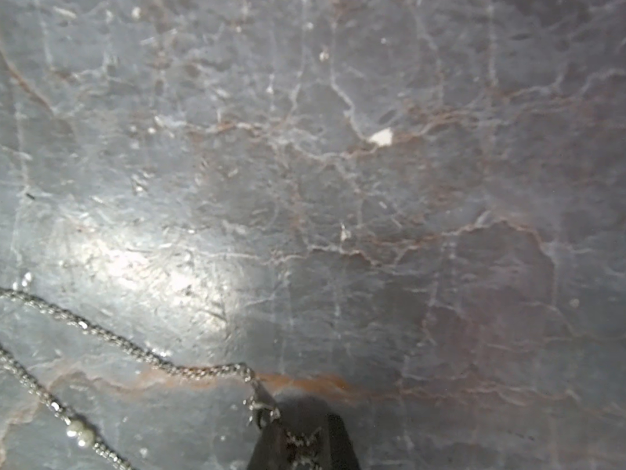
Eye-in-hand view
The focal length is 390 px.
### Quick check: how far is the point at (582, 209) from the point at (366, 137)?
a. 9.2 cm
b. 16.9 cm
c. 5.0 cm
c

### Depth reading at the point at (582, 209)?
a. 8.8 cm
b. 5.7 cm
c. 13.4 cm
a

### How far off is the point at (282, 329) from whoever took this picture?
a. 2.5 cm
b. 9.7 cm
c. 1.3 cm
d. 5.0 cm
b

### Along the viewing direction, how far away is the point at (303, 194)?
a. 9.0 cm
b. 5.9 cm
a

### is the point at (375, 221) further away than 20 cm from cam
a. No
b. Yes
a

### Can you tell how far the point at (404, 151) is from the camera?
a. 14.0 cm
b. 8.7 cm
b

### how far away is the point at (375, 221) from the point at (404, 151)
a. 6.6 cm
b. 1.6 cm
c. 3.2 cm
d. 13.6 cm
b

